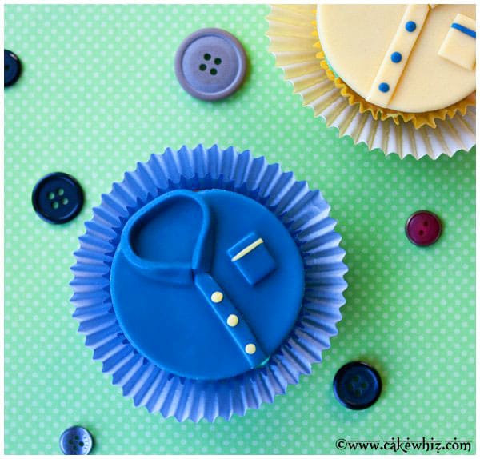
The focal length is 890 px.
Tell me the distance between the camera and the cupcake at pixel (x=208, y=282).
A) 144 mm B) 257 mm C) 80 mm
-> B)
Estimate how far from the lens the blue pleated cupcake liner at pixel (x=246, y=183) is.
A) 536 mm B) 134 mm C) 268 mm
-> C)
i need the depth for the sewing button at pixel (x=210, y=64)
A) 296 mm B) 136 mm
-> A)
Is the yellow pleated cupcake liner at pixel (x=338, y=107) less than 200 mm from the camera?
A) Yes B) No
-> B)
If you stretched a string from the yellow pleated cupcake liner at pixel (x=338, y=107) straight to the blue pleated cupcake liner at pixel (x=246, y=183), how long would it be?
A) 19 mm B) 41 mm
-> B)
